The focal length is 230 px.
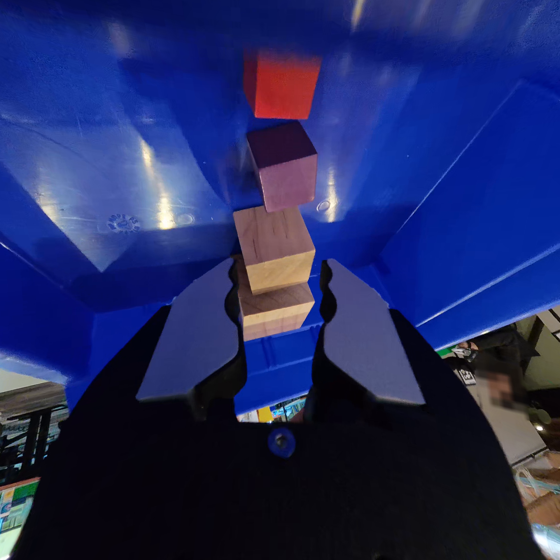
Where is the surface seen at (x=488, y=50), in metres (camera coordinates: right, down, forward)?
(0.092, -0.102, 0.104)

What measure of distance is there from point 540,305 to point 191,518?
0.190 m

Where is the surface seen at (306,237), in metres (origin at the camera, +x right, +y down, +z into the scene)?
(0.015, -0.024, 0.132)

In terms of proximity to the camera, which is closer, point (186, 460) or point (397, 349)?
point (186, 460)

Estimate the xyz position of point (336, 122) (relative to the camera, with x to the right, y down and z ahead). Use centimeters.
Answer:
(2.7, -7.6, 11.3)

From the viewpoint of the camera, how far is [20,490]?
8.079ft

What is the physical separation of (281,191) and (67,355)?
17.3cm

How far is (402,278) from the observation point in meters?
0.221

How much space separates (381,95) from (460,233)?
4.32 inches

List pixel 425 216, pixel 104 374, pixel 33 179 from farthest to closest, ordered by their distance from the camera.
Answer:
pixel 425 216 > pixel 33 179 > pixel 104 374

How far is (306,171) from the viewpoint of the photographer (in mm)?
100

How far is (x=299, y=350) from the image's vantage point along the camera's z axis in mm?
205

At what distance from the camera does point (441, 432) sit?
55mm

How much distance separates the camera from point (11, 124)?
3.22 inches

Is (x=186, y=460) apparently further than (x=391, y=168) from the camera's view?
No

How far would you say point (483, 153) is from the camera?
0.142 meters

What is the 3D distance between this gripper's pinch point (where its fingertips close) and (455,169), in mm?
135

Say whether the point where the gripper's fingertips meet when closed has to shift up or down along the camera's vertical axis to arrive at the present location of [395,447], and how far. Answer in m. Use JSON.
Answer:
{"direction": "down", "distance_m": 0.045}

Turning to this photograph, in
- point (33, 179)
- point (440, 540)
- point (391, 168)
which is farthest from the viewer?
point (391, 168)

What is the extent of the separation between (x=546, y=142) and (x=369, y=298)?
12.4cm

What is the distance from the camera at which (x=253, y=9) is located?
74 mm

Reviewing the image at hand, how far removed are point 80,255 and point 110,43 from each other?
10.9 centimetres

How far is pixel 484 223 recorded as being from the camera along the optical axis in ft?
0.488

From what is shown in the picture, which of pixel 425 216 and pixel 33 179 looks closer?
pixel 33 179

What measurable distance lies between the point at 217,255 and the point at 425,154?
5.93 inches

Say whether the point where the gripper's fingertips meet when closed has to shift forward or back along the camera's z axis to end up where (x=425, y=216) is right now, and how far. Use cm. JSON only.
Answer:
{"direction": "forward", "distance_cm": 4.2}

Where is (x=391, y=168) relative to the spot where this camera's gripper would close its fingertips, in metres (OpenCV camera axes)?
(0.069, -0.059, 0.004)
